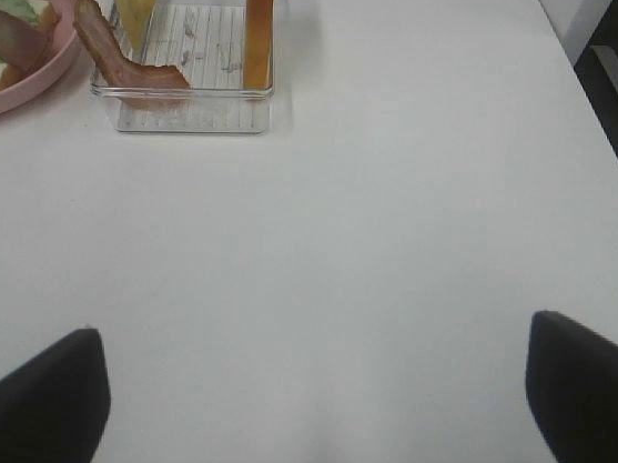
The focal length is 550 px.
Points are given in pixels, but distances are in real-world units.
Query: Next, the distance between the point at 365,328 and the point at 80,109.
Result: 0.288 meters
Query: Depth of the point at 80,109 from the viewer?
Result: 0.449 meters
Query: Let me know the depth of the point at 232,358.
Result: 0.343 meters
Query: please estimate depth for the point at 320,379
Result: 0.340 meters
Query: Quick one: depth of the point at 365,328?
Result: 0.360 meters
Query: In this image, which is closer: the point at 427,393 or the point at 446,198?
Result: the point at 427,393
